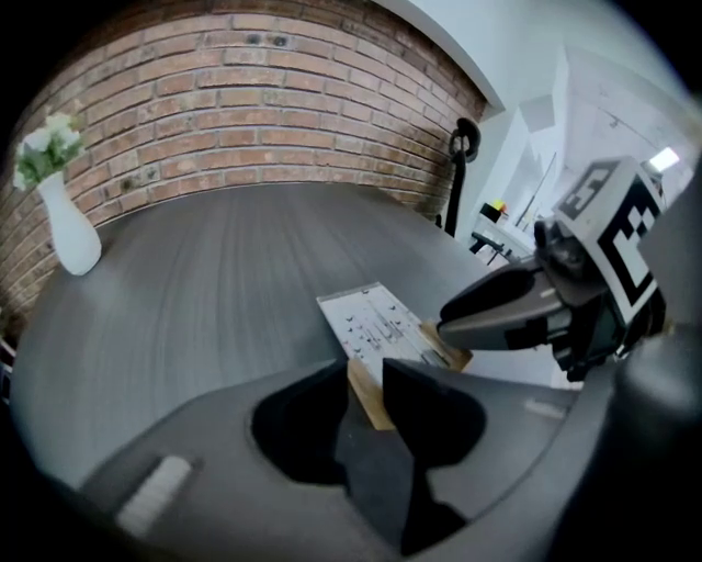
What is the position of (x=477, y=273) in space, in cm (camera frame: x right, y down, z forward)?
(26.2, -0.8, 31.6)

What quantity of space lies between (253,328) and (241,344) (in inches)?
0.75

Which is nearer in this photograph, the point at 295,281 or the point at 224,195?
the point at 295,281

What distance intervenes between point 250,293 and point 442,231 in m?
0.483

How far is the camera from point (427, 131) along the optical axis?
0.549 meters

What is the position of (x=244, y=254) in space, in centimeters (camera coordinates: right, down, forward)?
(-16.5, -3.4, 21.3)

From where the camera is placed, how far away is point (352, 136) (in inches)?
18.04

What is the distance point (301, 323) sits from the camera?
16.3cm

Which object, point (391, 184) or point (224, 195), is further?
point (391, 184)

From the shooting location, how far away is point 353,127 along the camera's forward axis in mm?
438

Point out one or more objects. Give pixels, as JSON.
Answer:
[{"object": "brick wall", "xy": [242, 122]}]

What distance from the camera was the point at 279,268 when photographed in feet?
0.687

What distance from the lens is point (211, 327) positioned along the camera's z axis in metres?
0.131

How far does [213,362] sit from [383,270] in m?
0.236

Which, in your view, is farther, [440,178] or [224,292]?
[440,178]

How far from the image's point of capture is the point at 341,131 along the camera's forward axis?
431mm

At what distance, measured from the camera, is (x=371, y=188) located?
1.977ft
